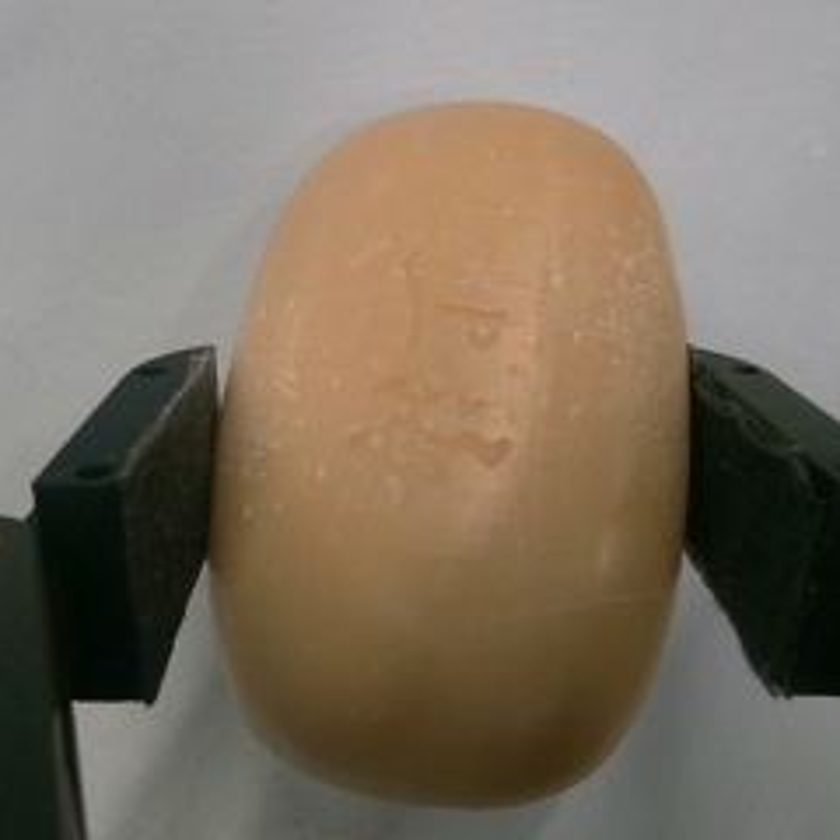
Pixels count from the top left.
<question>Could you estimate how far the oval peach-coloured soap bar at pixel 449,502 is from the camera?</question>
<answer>8.0 cm.</answer>
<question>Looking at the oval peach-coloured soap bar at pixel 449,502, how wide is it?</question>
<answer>5.5 cm.</answer>
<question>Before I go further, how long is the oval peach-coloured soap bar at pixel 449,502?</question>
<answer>8.6 cm.</answer>
